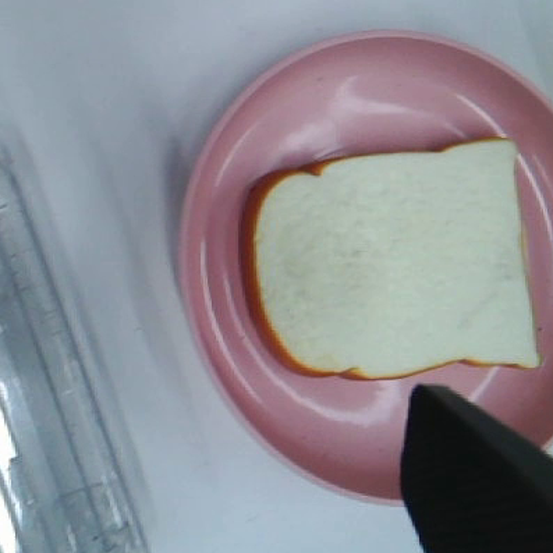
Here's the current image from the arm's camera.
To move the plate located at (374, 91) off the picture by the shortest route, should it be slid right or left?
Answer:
right
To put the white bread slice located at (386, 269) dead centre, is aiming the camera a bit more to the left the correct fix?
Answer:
no
